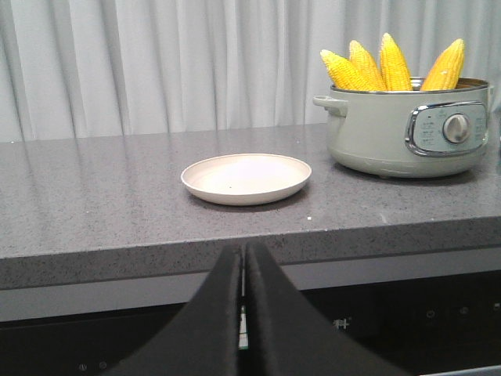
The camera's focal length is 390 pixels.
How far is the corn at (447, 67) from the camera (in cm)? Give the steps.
Real size ≈ 4.3 cm
Endpoints: (435, 61), (459, 74)
Apparent size = √((459 - 435)² + (74 - 61)²) = 27 px
Distance from the camera = focal length × real size / apparent size = 390 × 4.3 / 27 = 62.1 cm
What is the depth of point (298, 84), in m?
1.07
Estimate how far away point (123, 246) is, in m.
0.44
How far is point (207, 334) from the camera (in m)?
0.07
